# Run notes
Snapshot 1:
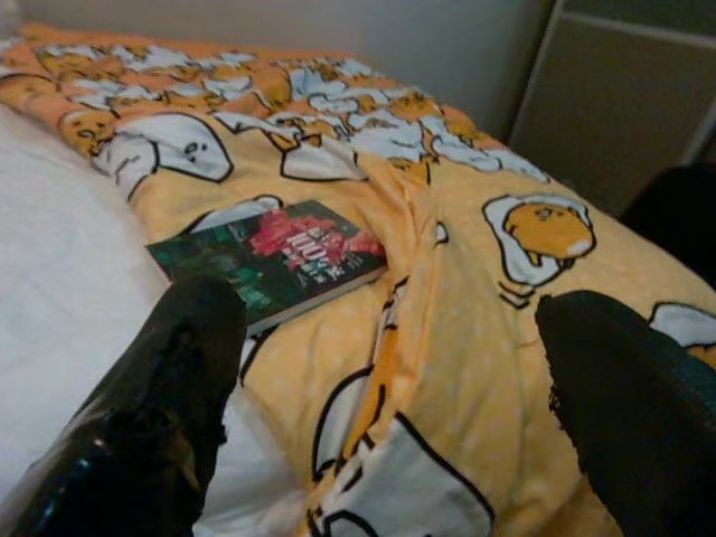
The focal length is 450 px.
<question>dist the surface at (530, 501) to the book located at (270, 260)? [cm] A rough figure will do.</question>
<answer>33cm</answer>
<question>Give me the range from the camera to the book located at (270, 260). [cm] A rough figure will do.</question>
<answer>43cm</answer>
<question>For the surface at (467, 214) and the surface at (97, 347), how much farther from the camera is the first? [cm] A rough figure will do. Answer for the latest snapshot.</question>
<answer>22cm</answer>
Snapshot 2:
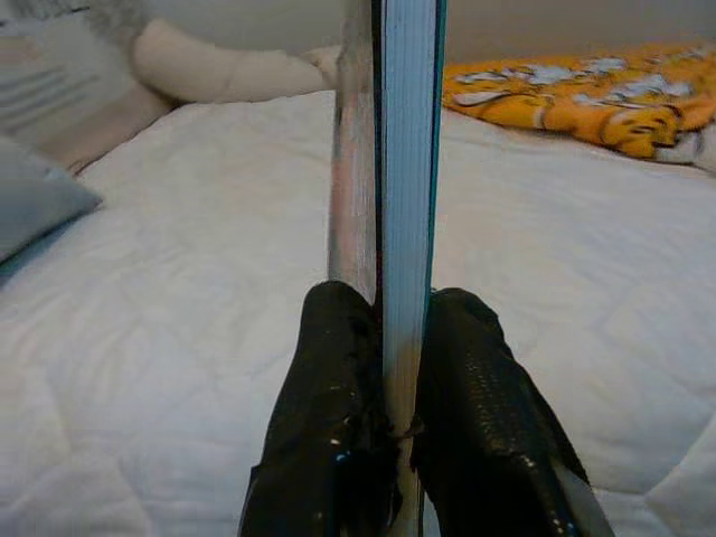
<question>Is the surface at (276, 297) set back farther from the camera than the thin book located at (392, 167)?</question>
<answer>yes</answer>
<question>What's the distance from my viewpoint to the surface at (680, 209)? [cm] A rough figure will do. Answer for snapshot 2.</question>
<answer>52cm</answer>
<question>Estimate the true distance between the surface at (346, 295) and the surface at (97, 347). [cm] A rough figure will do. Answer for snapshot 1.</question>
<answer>21cm</answer>
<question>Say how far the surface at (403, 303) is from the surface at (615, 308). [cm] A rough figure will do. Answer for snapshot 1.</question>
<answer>30cm</answer>
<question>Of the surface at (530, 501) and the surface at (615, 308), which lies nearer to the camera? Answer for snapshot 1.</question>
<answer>the surface at (615, 308)</answer>
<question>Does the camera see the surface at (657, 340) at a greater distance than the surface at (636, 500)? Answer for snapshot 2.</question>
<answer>yes</answer>
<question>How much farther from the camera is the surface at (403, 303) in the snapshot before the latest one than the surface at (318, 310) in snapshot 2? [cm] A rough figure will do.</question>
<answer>30cm</answer>
